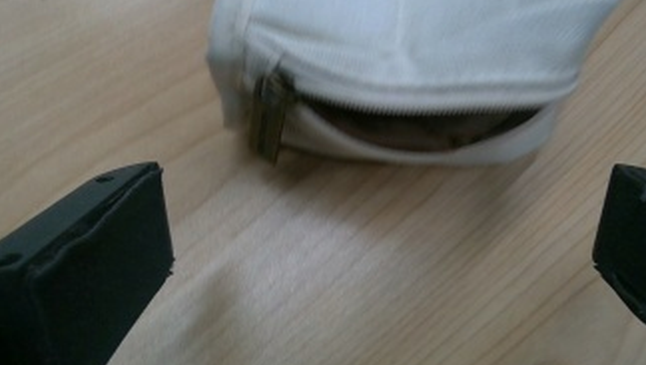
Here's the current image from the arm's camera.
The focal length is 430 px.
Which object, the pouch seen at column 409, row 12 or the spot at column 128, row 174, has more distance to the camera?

pouch seen at column 409, row 12

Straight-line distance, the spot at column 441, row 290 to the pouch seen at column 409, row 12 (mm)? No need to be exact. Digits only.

75

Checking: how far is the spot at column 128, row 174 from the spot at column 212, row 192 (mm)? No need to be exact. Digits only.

49

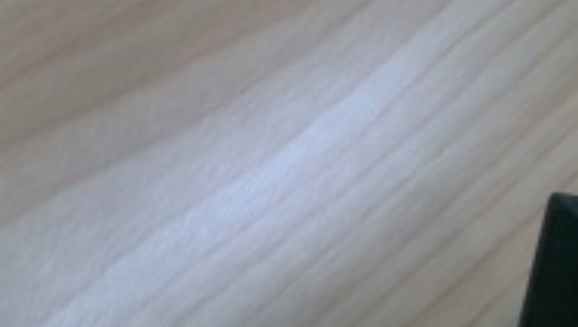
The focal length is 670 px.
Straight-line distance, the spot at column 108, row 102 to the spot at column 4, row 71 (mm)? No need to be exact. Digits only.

21

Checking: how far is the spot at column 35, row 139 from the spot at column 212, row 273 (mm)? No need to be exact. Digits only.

41

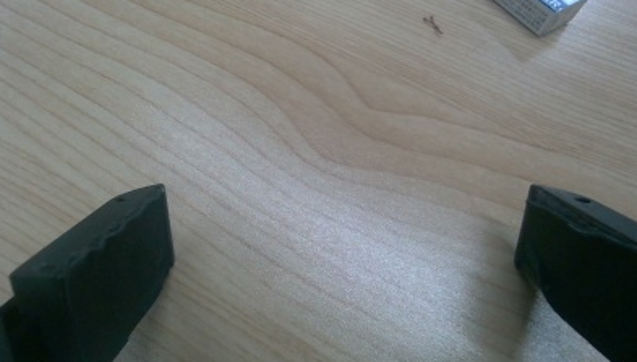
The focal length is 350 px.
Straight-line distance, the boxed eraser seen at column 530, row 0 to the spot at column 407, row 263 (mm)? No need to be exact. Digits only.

110

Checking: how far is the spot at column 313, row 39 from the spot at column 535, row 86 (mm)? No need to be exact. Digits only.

82

